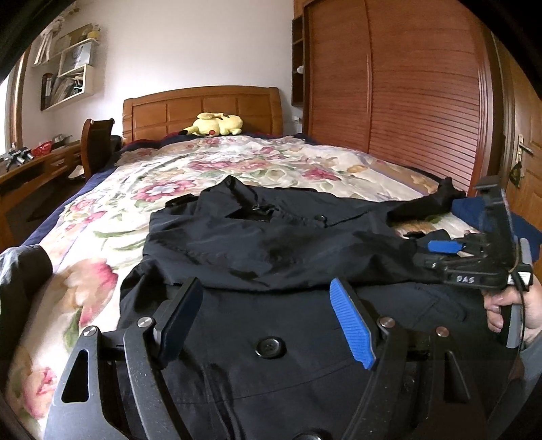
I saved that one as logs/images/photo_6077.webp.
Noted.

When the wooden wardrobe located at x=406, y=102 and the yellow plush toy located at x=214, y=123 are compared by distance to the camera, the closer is the wooden wardrobe.
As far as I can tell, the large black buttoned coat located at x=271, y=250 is 11.7 inches from the camera.
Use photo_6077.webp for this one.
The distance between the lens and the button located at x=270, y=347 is 6.5 inches.
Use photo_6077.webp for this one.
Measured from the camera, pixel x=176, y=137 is 52.4 inches away.
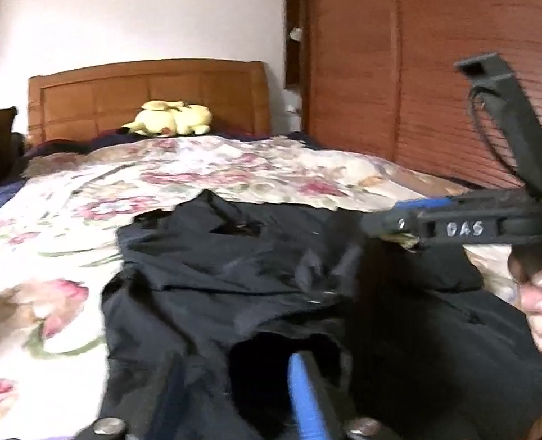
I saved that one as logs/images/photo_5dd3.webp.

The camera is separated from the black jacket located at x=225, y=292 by 15.6 inches.
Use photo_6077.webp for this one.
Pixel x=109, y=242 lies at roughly 12.8 inches from the camera.
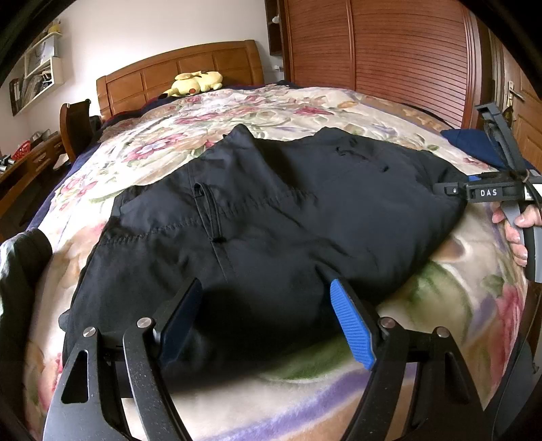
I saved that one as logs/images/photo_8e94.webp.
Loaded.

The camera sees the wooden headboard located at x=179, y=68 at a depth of 47.9 inches.
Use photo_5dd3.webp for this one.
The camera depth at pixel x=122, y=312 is 12.9 inches.
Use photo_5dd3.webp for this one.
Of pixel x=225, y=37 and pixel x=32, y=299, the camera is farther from pixel x=225, y=37.
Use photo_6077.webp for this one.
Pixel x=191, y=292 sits 3.8 inches from the camera.
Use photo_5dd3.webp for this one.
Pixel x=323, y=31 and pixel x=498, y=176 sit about 47.2 inches from each other.
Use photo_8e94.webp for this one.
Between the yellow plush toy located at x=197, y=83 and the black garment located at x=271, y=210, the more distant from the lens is the yellow plush toy.
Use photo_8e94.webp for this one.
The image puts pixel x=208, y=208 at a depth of 7.7 inches.
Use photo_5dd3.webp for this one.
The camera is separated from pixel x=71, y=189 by 36.9 inches.
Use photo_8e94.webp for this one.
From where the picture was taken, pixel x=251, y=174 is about 9.2 inches away.
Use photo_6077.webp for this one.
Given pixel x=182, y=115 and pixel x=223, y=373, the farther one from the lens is pixel x=182, y=115.
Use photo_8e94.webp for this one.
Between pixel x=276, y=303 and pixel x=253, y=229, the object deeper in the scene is pixel x=253, y=229.
